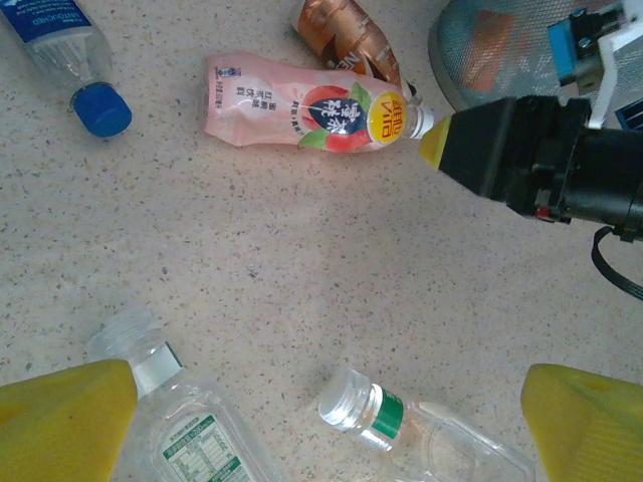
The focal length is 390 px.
(1) What side-to-side motion aligns the claw with the white label located at (197, 451)?
(A) left by 7 cm
(B) right by 7 cm
Solution: A
(2) Project the fingertip-to-white label located at (197, 451) vector onto the approach axis: how long is it?
(A) 4 cm
(B) 6 cm
Solution: B
(3) How far left/right must the TCP travel to sit in line with the pink-labelled plastic bottle located at (264, 100)?
(A) right by 5 cm
(B) left by 5 cm
Solution: B
(4) Estimate depth: the pink-labelled plastic bottle located at (264, 100).
(A) 29 cm
(B) 16 cm
Solution: A
(5) how do i move the hand so it points straight at the brown bottle located at (336, 27), left/right and up/down
(A) right by 1 cm, down by 8 cm
(B) right by 1 cm, up by 8 cm
Solution: B
(6) How far is the brown bottle located at (336, 27) beyond where the jaws currently end, along the gripper axis?
(A) 22 cm
(B) 33 cm
Solution: B
(7) up or down, gripper frame, gripper line to the pink-labelled plastic bottle located at (264, 100), how far
(A) up by 3 cm
(B) down by 3 cm
Solution: A
